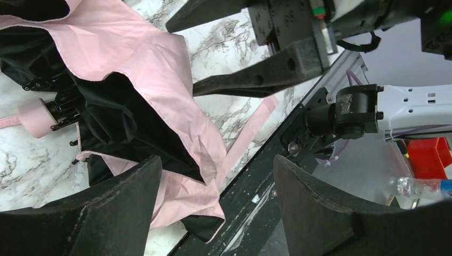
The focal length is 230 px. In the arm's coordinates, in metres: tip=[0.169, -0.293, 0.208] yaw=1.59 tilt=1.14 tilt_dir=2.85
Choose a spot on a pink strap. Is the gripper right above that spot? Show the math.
Pink strap: at (11, 121)
Going straight down, the gripper lands at: (202, 161)
Error right in the picture ~ -0.136 m
Error up in the picture ~ 0.045 m
Picture right, in the arm's axes = (cos(yaw), sin(yaw)) = (cos(1.59), sin(1.59)) = (-0.019, 1.000)
Picture up, in the arm's axes = (-sin(yaw), cos(yaw)) = (-1.000, -0.019)
Move = error right * picture right + error up * picture up = -0.136 * (-0.019, 1.000) + 0.045 * (-1.000, -0.019) = (-0.042, -0.137) m
New position = tip + move = (0.169, -0.293) + (-0.042, -0.137) = (0.127, -0.430) m
Distance to move = sqrt((-0.042)**2 + (-0.137)**2) = 0.143 m
Lined up (within 0.02 m)? 0.143 >= 0.02, so no
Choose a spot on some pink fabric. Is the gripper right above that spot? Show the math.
Pink fabric: at (109, 42)
Going straight down, the gripper lands at: (202, 161)
Error right in the picture ~ -0.061 m
Error up in the picture ~ 0.103 m
Picture right, in the arm's axes = (cos(yaw), sin(yaw)) = (cos(1.59), sin(1.59)) = (-0.019, 1.000)
Picture up, in the arm's axes = (-sin(yaw), cos(yaw)) = (-1.000, -0.019)
Move = error right * picture right + error up * picture up = -0.061 * (-0.019, 1.000) + 0.103 * (-1.000, -0.019) = (-0.102, -0.063) m
New position = tip + move = (0.169, -0.293) + (-0.102, -0.063) = (0.067, -0.356) m
Distance to move = sqrt((-0.102)**2 + (-0.063)**2) = 0.120 m
Lined up (within 0.02 m)? 0.120 >= 0.02, so no
